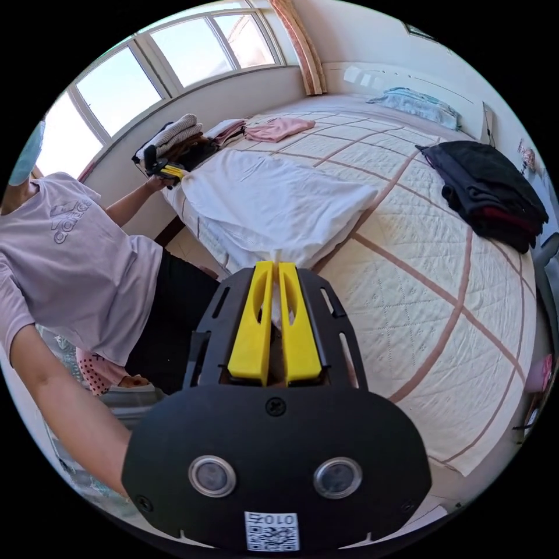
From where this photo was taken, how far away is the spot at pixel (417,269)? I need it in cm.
Seen from the camera, the spot at pixel (417,269) lies at a depth of 19.2 cm.
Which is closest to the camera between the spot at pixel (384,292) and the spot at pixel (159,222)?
Depth-wise, of the spot at pixel (384,292) and the spot at pixel (159,222), the nearer is the spot at pixel (384,292).
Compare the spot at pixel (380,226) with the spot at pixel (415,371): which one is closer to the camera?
The spot at pixel (380,226) and the spot at pixel (415,371) differ in depth, and the closer of them is the spot at pixel (415,371).
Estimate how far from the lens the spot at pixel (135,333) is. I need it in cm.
The scene depth at the spot at pixel (135,333) is 32.3 cm.
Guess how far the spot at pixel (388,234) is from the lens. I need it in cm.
The spot at pixel (388,234) lies at roughly 23.1 cm from the camera.
